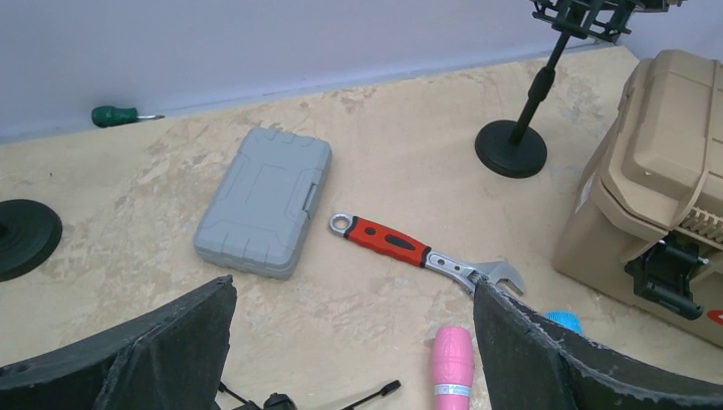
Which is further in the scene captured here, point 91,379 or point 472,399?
point 472,399

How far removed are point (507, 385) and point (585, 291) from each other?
48.7 cm

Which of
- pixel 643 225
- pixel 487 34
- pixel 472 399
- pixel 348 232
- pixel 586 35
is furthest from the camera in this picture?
pixel 487 34

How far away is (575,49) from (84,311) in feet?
3.007

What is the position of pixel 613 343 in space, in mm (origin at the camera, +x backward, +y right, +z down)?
(-488, 296, 162)

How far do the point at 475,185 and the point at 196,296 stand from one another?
540 millimetres

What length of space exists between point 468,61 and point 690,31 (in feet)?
1.288

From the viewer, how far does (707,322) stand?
45.7 cm

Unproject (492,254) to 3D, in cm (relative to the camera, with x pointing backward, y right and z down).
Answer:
(-55.1, 17.0, 6.4)

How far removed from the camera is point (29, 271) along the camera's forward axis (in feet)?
1.663

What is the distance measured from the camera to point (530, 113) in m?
0.587

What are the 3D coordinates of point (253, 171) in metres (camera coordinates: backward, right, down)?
(-0.548, -0.135, -0.042)

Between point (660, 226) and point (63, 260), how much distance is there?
25.06 inches

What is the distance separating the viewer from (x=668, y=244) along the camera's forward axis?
38.5 cm

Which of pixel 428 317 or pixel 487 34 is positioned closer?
pixel 428 317

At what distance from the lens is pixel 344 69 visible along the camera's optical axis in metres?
0.730

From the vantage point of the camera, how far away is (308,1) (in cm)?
62.1

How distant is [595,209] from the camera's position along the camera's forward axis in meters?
0.422

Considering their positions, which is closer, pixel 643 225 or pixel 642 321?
pixel 643 225

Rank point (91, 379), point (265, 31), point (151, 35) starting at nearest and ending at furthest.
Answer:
point (91, 379)
point (151, 35)
point (265, 31)

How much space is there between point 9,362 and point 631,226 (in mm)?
630

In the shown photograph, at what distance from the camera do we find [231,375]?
451mm

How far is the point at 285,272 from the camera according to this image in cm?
49.5
